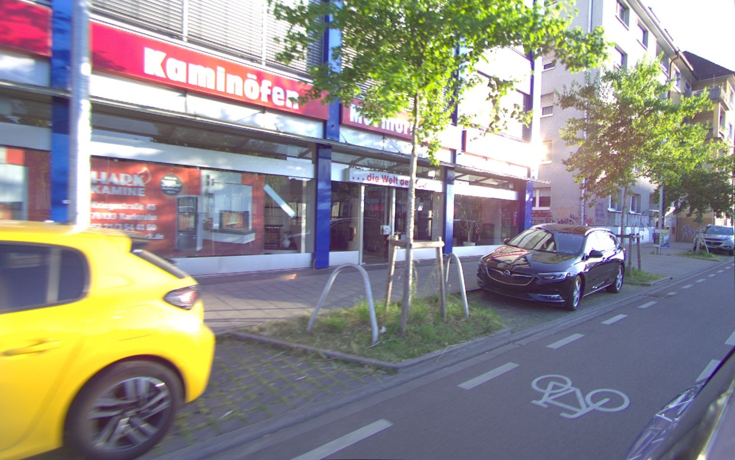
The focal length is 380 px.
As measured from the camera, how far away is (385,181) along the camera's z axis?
1069cm

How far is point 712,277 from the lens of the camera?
11.7 m

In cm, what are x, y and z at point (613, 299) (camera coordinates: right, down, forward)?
(520, 147, 787)

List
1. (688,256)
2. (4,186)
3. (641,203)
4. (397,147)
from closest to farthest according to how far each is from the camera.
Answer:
(4,186)
(397,147)
(688,256)
(641,203)

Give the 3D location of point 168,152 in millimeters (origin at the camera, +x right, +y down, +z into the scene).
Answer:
(-3755, -1360, 7363)

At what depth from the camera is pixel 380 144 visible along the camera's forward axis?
10387 millimetres

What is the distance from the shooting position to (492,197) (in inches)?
674

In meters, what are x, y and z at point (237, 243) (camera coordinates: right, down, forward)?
(-2.76, 0.39, 8.37)

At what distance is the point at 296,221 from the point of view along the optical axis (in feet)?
36.3

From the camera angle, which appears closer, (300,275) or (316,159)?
(300,275)

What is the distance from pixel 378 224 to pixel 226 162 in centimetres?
801

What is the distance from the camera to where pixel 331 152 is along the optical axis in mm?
9794

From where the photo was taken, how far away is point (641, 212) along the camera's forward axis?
85.6 feet

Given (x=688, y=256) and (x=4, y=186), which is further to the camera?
(x=688, y=256)

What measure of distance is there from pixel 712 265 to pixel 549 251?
12.8 metres

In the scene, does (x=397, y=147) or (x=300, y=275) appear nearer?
(x=300, y=275)

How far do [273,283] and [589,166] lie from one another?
362 inches

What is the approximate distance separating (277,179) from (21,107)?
5.69 m

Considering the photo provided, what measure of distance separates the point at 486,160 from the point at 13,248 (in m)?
13.4

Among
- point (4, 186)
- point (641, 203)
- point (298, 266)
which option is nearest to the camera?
point (4, 186)

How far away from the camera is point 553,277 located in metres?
6.67

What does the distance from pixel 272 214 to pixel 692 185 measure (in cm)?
2114

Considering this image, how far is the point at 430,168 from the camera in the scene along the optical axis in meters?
12.4
